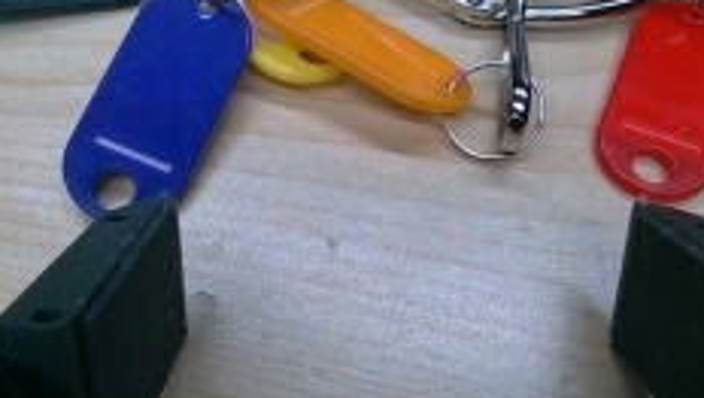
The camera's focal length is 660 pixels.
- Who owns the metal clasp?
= The photo doesn't show who owns it, so I can't tell.
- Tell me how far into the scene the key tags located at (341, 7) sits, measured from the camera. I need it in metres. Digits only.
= 0.13
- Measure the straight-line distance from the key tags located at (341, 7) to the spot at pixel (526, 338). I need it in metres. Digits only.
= 0.07
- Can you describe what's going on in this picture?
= A gripper's two dark jaws reach in from the bottom corners over a pale wooden surface. Beyond them lie several colourful plastic tags, along with a shiny metal ring and clasp.
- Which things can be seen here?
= Plastic key tags, metal rings, a metal clasp, gripper jaws and a wooden surface.
